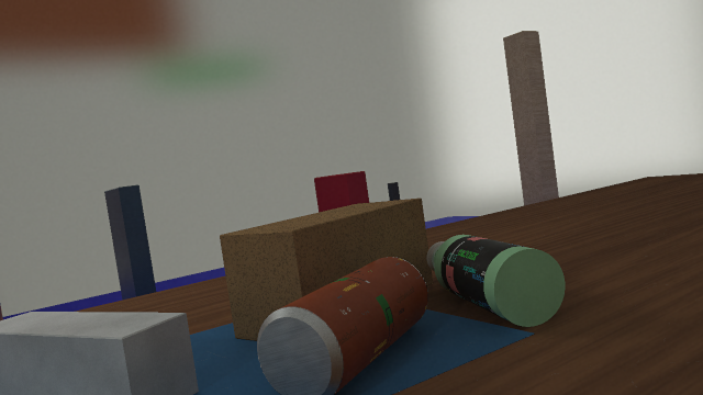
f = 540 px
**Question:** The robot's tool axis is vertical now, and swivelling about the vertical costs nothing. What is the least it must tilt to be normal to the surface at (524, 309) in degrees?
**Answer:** 90

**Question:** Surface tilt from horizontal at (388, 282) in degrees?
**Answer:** 45

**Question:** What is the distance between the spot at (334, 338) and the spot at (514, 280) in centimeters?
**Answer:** 14.3

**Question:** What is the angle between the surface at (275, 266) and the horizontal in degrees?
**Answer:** 90

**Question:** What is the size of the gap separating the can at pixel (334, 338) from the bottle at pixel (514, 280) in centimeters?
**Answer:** 3.2

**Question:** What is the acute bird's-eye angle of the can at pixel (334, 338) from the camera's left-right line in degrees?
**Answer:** 62

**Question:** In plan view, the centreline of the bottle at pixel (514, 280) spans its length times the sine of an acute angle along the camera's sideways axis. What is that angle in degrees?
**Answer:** 12

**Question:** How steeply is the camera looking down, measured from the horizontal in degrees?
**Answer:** 3

